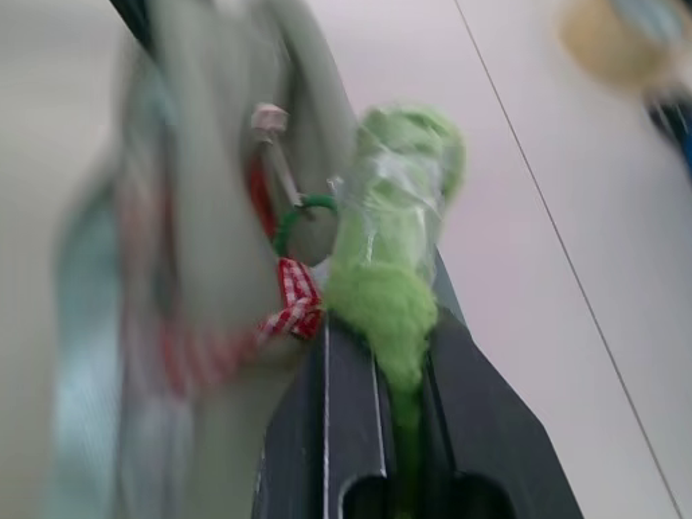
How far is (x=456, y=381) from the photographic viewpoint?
66 millimetres

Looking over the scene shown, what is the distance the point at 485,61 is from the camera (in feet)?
1.494

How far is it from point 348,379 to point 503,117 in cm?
40.2

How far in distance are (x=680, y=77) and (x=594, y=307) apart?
324 millimetres

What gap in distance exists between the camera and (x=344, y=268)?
0.082 meters

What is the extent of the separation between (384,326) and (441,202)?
0.028m

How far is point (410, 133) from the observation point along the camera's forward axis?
9.2cm

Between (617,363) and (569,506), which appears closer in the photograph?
(569,506)

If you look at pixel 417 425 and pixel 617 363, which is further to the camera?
pixel 617 363

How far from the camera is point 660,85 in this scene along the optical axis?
518 millimetres

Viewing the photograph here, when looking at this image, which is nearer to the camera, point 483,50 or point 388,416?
point 388,416

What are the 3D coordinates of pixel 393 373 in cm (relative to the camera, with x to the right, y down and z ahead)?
(0.6, 1.5, 6.9)

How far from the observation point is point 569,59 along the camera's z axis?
493 mm

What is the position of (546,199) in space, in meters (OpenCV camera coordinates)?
(0.147, -0.044, 0.394)

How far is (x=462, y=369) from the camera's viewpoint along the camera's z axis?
68 millimetres

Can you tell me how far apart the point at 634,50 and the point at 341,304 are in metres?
0.503

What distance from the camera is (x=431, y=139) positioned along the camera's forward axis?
0.092 meters

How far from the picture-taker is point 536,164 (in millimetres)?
410

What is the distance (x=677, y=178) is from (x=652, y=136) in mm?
44

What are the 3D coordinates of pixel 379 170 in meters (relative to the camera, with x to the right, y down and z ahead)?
(0.005, -0.015, 0.088)
